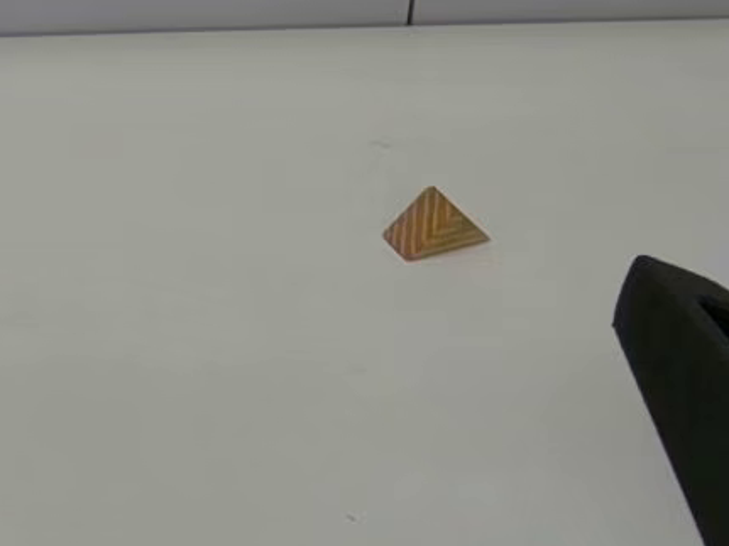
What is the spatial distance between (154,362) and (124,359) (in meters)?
0.014

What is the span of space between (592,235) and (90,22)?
1.180 ft

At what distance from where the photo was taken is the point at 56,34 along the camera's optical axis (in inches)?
28.20

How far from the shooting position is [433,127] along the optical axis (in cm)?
65.5

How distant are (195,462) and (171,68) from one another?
1.113 feet

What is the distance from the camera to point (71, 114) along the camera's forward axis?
634mm

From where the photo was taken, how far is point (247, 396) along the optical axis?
0.460m

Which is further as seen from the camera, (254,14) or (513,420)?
(254,14)

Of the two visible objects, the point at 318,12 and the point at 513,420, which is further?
the point at 318,12

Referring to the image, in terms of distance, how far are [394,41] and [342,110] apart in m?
0.102

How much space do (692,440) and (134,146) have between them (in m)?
0.526

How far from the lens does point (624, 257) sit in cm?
56.8

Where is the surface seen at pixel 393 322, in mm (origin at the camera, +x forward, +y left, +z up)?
(509, -10, -23)

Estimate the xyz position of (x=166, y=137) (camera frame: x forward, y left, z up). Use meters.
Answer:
(0.621, 0.115, 0.077)

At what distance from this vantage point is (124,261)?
20.70 inches

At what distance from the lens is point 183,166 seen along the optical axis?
0.599 meters

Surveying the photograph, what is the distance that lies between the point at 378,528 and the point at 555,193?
0.843ft

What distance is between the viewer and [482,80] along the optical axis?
706mm

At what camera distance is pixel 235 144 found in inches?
24.42

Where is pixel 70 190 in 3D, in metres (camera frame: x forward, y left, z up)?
(0.571, 0.158, 0.045)
